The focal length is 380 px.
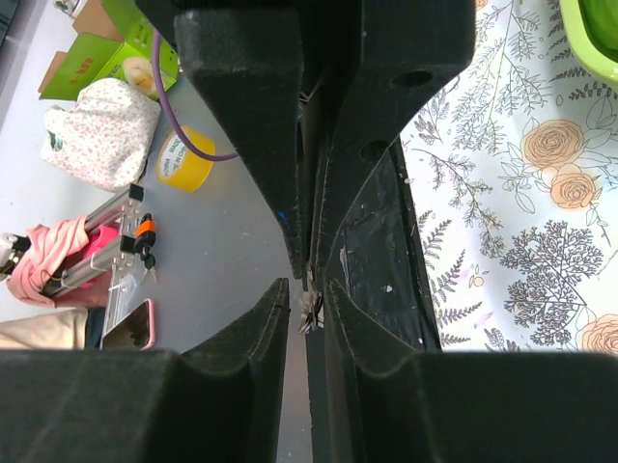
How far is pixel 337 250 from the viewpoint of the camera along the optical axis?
1.240ft

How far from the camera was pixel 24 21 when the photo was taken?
2116mm

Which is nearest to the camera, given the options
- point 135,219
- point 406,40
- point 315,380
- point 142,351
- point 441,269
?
point 142,351

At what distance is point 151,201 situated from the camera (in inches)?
27.20

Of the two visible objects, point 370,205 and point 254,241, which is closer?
point 370,205

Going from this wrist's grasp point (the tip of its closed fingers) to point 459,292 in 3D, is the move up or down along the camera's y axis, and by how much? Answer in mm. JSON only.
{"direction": "down", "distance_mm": 25}

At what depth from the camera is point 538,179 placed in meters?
0.279

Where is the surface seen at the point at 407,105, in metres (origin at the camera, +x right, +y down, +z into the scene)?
(0.022, -0.029, 0.085)

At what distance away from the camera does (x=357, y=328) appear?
0.093 meters

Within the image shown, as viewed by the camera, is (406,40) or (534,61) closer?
(406,40)

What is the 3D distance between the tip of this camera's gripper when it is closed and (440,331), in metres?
0.185

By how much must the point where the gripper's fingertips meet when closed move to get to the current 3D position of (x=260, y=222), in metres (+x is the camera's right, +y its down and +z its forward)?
(-0.059, -0.036, 0.322)

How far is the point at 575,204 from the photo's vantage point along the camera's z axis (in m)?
0.259

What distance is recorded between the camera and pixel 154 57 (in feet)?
1.158

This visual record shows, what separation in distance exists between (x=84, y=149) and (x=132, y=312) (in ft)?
1.081

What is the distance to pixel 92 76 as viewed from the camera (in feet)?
2.386

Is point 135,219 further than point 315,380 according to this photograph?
Yes

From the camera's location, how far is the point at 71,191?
2.009 metres

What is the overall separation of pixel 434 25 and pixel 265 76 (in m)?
0.031

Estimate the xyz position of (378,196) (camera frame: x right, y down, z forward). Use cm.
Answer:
(6.7, -3.8, 36.9)

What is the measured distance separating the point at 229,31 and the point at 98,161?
2.501ft

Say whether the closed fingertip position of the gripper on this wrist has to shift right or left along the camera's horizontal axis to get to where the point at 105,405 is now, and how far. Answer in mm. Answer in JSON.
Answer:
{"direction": "left", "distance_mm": 16}

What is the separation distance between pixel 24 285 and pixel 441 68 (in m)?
0.961

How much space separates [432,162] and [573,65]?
0.407ft

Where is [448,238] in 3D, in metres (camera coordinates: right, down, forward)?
(0.114, 0.002, 0.310)

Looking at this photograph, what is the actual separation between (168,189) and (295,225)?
1.914ft

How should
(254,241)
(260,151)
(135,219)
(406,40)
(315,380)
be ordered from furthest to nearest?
(135,219), (254,241), (315,380), (260,151), (406,40)
